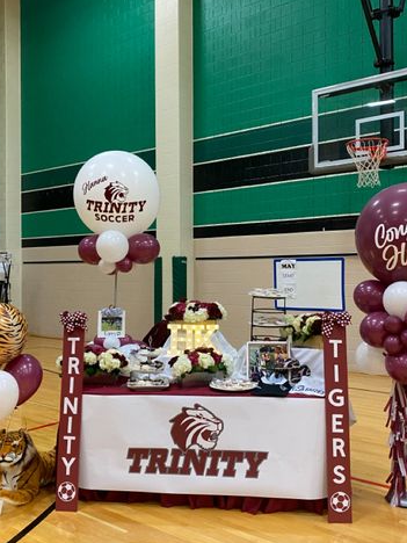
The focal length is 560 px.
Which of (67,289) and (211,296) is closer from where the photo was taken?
(211,296)

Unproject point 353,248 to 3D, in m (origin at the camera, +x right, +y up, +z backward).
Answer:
(1.84, 0.28, -6.92)

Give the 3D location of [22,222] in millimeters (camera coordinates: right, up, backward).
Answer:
(-3562, 969, -11054)

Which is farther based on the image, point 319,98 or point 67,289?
point 67,289

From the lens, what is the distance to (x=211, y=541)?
2471mm

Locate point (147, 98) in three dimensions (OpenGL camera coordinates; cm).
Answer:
(-89, 276, -899)

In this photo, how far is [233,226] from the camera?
809 cm

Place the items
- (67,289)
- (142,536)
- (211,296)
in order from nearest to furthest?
(142,536) < (211,296) < (67,289)

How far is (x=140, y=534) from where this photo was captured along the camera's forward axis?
2.54 m

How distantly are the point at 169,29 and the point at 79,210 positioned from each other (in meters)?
5.33

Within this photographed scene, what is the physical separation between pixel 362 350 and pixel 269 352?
0.54 meters

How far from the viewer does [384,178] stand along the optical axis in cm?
669

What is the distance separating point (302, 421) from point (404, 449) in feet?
1.88

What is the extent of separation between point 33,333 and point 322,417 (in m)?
9.24

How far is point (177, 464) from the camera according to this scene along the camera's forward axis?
277cm

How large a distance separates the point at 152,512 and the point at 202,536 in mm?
363

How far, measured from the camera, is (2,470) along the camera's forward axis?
2892mm

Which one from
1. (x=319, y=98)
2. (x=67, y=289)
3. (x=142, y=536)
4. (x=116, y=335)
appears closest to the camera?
(x=142, y=536)

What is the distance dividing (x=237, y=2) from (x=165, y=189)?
9.29ft

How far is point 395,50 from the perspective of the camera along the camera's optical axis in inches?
261

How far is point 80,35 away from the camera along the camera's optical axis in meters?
9.96

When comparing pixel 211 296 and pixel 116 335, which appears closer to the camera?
pixel 116 335

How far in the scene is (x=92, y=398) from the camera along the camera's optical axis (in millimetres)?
2823
